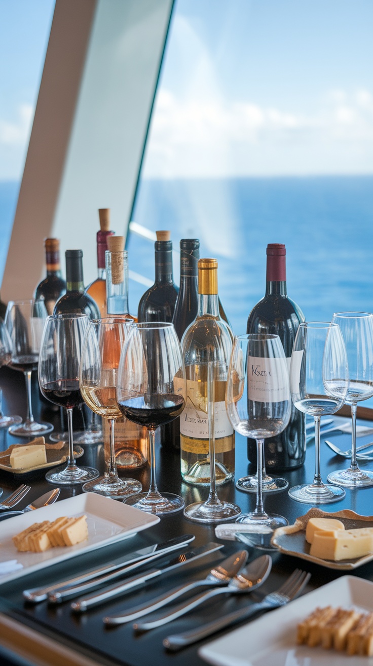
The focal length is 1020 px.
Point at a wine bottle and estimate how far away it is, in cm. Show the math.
Position in the image: (198, 365)
Edges: (206, 485), (208, 259)
Span in pixels = √((208 − 206)² + (485 − 259)²) = 226 px
Physical span ≈ 29.5 cm
Depth = focal length × physical span / span in pixels = 1020 × 29.5 / 226 = 133.1 cm
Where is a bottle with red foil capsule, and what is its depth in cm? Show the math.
Position in the image: (287, 329)
Edges: (274, 243), (285, 469)
Span in pixels = √((285 − 274)² + (469 − 243)²) = 226 px
Physical span ≈ 30.1 cm
Depth = focal length × physical span / span in pixels = 1020 × 30.1 / 226 = 135.8 cm
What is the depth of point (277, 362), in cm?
117.4
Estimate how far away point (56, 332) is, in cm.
136.7
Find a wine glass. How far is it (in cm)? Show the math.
Position in the image: (258, 403)
Edges: (258, 333), (262, 523)
Span in pixels = √((262 − 258)² + (523 − 333)²) = 190 px
Physical span ≈ 21.9 cm
Depth = focal length × physical span / span in pixels = 1020 × 21.9 / 190 = 117.6 cm
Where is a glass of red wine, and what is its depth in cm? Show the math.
Position in the image: (152, 396)
Edges: (149, 323), (156, 513)
Span in pixels = √((156 − 149)² + (513 − 323)²) = 190 px
Physical span ≈ 23.0 cm
Depth = focal length × physical span / span in pixels = 1020 × 23.0 / 190 = 123.5 cm
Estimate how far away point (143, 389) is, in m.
1.229
